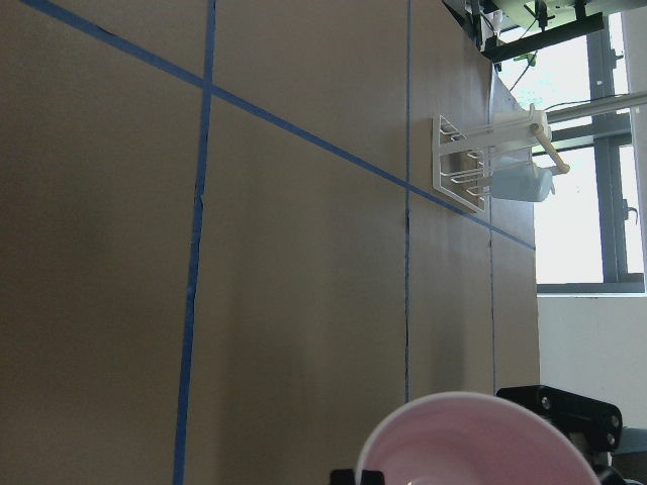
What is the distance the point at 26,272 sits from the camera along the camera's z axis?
29.8 centimetres

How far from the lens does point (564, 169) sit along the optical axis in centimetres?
88.2

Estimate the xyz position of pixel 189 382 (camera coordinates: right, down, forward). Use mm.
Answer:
(-112, 114, 391)

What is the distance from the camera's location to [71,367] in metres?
0.32

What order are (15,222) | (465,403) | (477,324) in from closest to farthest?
(465,403) → (15,222) → (477,324)

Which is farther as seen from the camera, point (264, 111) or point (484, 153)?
point (484, 153)

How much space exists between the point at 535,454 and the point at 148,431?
271 millimetres

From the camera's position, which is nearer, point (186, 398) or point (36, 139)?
point (36, 139)

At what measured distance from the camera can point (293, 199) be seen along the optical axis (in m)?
0.51

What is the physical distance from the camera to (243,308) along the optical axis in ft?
1.46

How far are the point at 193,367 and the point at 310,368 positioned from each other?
159mm

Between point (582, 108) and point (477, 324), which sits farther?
point (582, 108)

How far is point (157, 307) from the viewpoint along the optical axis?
37.1 centimetres

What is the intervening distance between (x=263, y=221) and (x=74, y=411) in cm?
23.4

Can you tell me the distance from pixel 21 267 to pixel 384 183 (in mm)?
485

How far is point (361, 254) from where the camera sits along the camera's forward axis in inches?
24.27

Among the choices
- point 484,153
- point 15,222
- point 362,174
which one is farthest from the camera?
point 484,153

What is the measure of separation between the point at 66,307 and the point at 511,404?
282 mm

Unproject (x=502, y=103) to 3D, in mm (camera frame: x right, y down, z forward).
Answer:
(457, -363, 1202)

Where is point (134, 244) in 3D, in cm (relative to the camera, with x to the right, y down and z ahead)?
(-14.5, -0.1, 36.0)

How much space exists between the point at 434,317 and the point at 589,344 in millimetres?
1855

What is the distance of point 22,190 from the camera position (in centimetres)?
30.0

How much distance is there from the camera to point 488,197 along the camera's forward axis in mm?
1053
